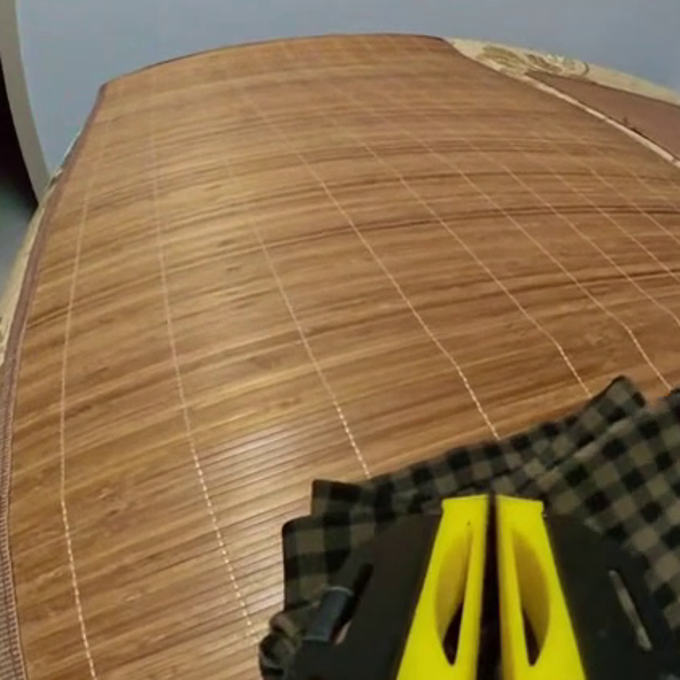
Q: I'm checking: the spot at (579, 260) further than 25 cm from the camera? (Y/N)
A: Y
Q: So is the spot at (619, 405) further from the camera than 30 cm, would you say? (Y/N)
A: N
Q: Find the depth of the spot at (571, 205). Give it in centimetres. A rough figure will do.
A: 44
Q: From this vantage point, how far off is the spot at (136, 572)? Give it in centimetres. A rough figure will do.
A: 18
